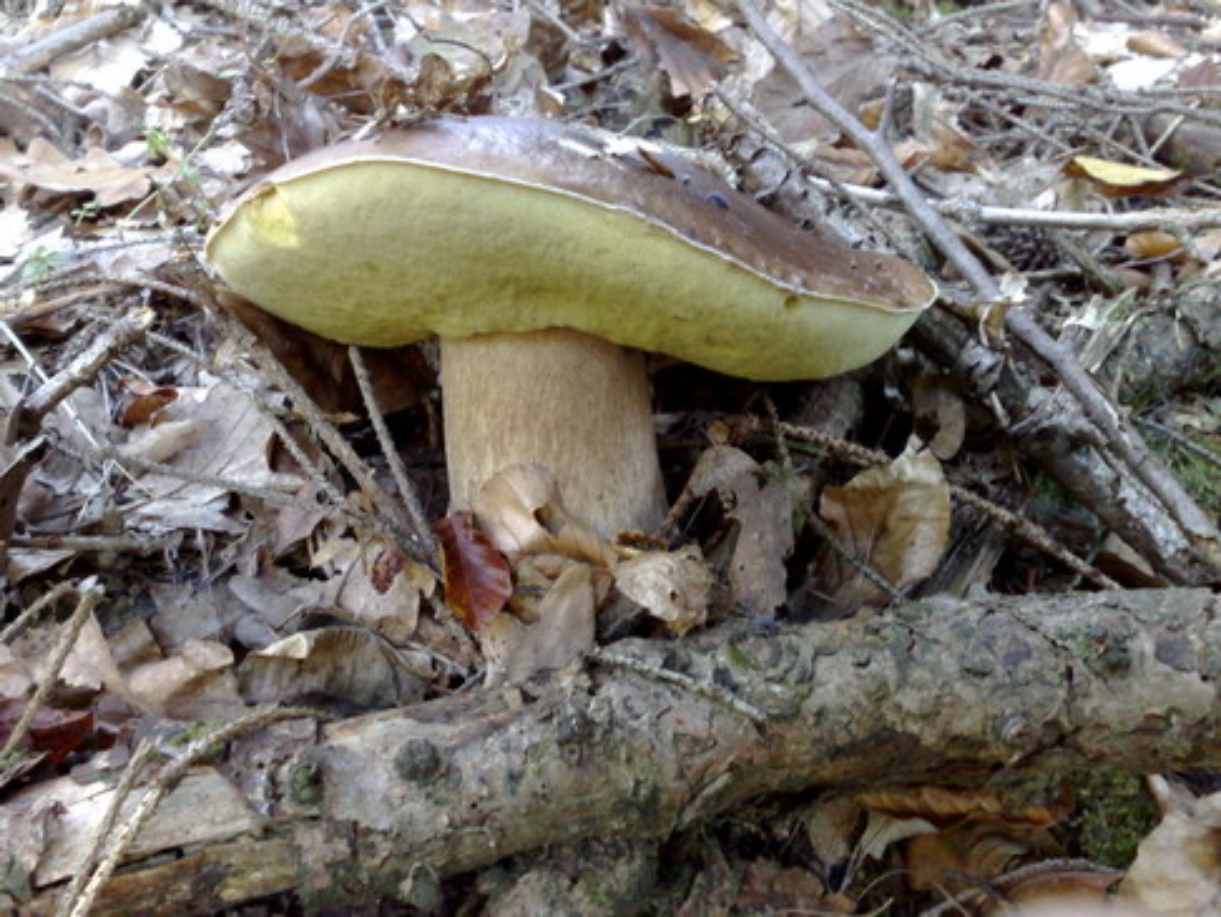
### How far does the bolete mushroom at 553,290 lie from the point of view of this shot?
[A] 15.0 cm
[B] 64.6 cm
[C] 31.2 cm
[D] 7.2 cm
[C] 31.2 cm

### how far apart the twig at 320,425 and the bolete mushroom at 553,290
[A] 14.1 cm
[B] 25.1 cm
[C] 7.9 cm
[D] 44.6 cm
[C] 7.9 cm

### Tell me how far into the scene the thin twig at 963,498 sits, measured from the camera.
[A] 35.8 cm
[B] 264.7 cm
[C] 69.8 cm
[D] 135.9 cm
[A] 35.8 cm

